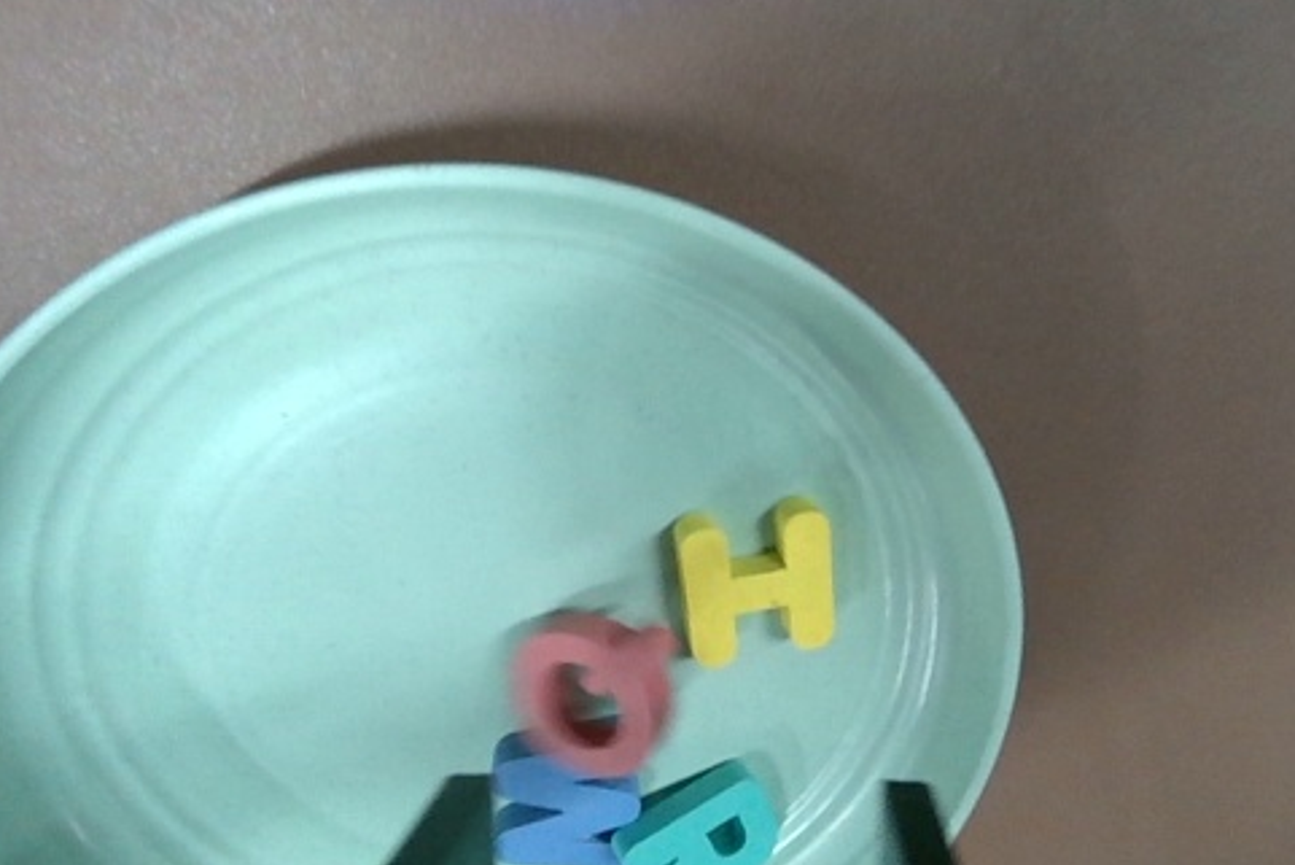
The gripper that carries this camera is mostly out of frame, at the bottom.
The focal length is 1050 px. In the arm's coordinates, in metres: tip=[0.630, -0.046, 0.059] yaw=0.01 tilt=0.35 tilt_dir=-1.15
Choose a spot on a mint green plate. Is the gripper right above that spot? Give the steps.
Mint green plate: pixel (235, 534)
Going straight down, the gripper lands at: (665, 678)
Offset right in the picture ≈ -0.079 m
Offset up in the picture ≈ 0.035 m
Picture right, in the arm's axes = (cos(yaw), sin(yaw)) = (cos(0.01), sin(0.01)) = (1.000, 0.010)
Picture up, in the arm's axes = (-sin(yaw), cos(yaw)) = (-0.010, 1.000)
Move = offset right × picture right + offset up × picture up = -0.079 × (1.000, 0.010) + 0.035 × (-0.010, 1.000) = (-0.079, 0.034) m
New position = tip + move = (0.630, -0.046) + (-0.079, 0.034) = (0.551, -0.012) m
Length of the move = √((-0.079)² + 0.034²) = 0.086 m
Lined up (within 0.02 m)? 0.086 ≥ 0.02, so no
